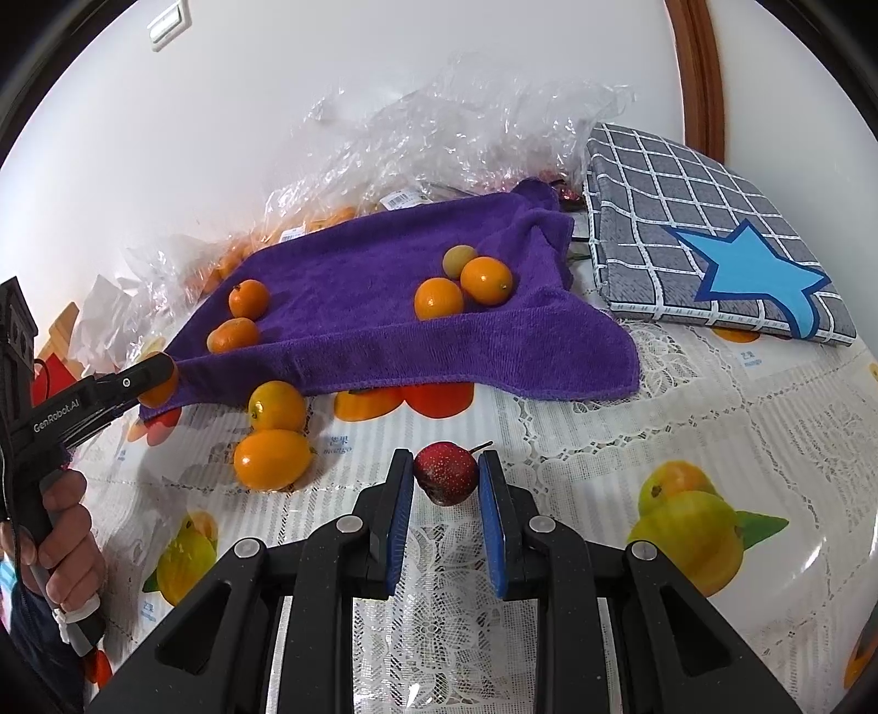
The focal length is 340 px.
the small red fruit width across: 0.9 in
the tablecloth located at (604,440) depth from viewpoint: 5.5 in
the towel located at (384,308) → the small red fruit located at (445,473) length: 6.5 in
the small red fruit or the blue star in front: the small red fruit
